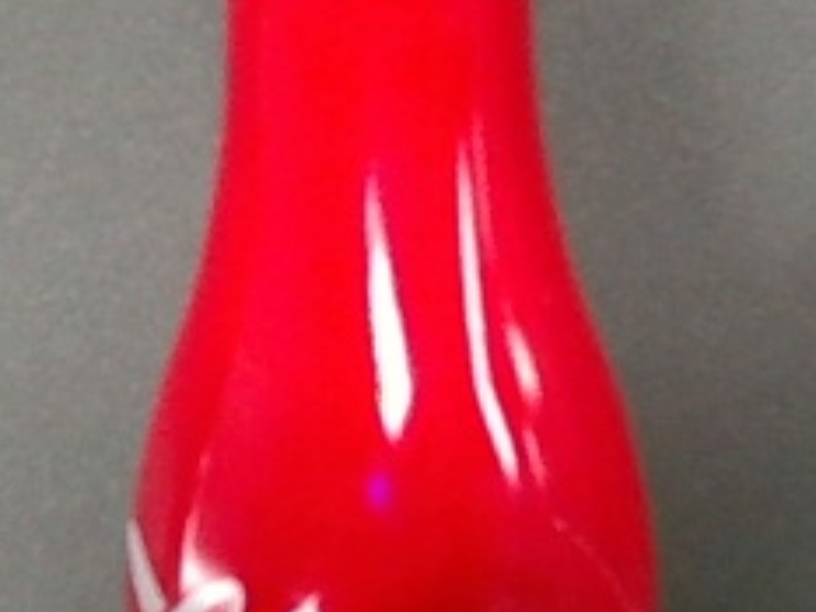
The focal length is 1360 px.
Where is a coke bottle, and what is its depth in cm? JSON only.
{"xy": [393, 540], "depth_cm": 10.9}
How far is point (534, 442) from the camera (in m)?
0.11
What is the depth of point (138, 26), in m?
0.15
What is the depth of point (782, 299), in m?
0.15
